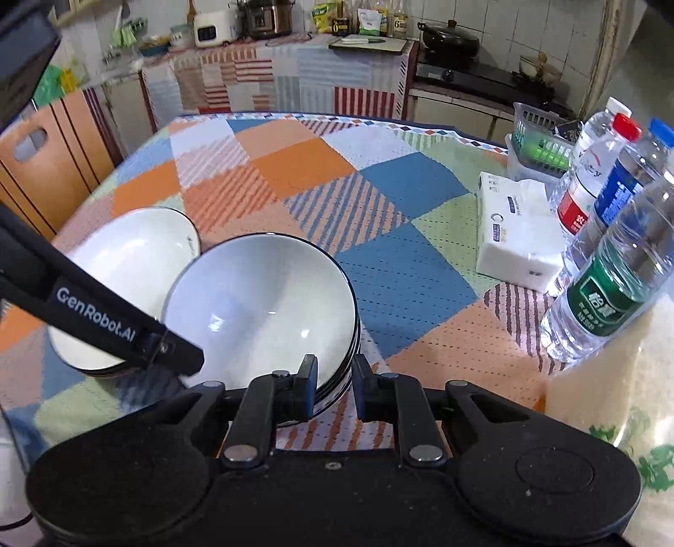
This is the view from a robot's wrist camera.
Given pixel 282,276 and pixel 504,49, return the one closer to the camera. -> Of the two, pixel 282,276 and pixel 504,49, the one nearest the camera is pixel 282,276.
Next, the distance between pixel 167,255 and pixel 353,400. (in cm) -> Between pixel 167,255 and pixel 353,400, the distance is 24.1 centimeters.
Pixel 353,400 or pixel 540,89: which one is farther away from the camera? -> Checking pixel 353,400 against pixel 540,89, the farther from the camera turns out to be pixel 540,89.
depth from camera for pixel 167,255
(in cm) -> The camera sees pixel 167,255 at a depth of 30.5 centimeters.
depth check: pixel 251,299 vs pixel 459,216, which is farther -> Ranking pixel 251,299 and pixel 459,216 by depth, the farther comes out as pixel 459,216.
